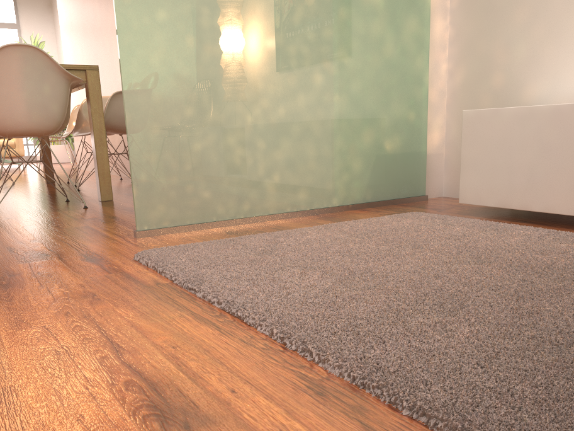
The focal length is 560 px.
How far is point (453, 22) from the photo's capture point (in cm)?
298

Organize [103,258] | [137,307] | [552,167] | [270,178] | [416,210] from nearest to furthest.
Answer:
[137,307] < [103,258] < [552,167] < [270,178] < [416,210]

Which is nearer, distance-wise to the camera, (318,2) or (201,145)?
(201,145)

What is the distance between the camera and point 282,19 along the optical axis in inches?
95.5

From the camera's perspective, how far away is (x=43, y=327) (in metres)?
1.15

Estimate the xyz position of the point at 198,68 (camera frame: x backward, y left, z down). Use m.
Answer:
(-2.25, 0.35, -0.57)

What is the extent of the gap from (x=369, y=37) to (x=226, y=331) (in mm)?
1972

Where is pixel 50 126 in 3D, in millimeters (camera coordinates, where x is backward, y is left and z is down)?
(-3107, 1302, -487)

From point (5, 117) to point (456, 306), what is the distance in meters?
2.67

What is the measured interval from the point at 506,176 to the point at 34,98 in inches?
93.3

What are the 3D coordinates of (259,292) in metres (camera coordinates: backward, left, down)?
(-1.29, 0.06, 0.18)

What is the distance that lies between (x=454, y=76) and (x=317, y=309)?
2.21 meters

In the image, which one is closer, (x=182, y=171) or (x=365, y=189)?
(x=182, y=171)

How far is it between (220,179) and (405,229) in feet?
2.61

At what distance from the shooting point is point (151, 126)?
2.17m

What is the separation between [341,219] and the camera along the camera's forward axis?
8.05 feet

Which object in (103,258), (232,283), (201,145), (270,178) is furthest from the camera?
(270,178)

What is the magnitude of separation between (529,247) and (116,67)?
4.73 meters

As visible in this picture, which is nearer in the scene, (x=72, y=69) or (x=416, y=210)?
(x=416, y=210)

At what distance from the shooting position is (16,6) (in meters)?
10.5

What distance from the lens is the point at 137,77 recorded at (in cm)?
212

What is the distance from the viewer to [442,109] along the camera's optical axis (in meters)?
3.05

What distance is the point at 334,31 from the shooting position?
2.57 metres
